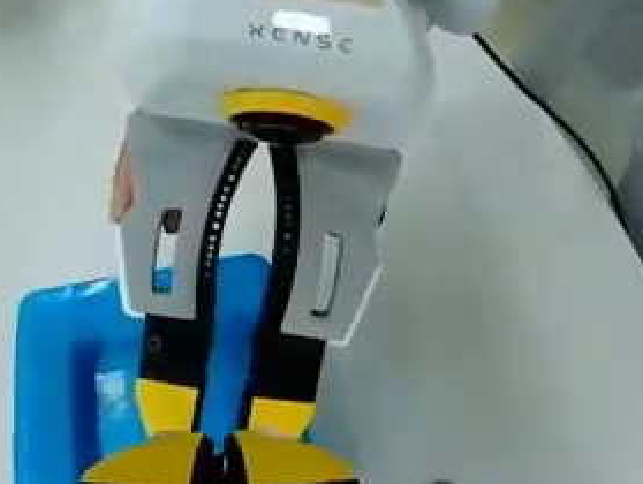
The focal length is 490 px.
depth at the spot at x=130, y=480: 3 inches
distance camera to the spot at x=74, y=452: 8 inches
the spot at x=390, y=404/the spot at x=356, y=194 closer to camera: the spot at x=356, y=194
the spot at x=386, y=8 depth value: 3 inches
